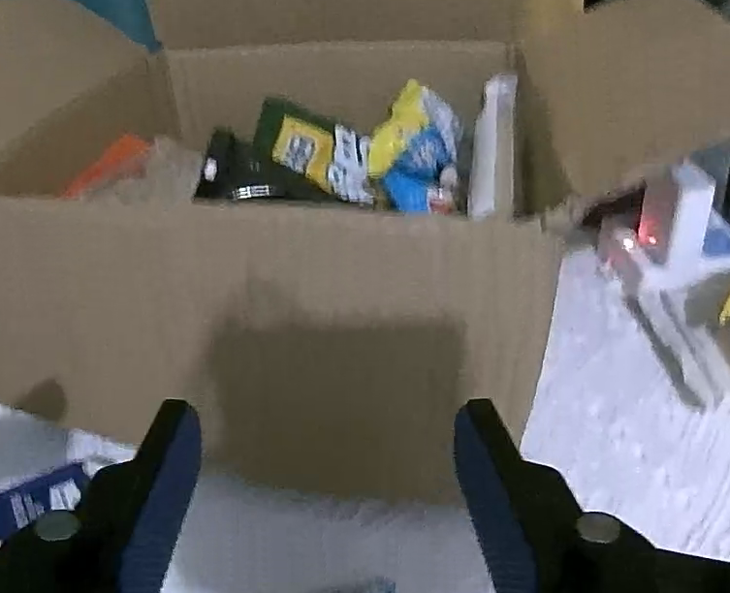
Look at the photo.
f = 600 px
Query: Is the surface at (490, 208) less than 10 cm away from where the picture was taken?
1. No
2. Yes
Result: 1. No
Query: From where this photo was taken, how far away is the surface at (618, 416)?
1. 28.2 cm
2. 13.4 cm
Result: 1. 28.2 cm
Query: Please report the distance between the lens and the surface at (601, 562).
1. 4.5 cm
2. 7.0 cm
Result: 2. 7.0 cm
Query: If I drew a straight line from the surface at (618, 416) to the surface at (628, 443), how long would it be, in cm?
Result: 1.8 cm
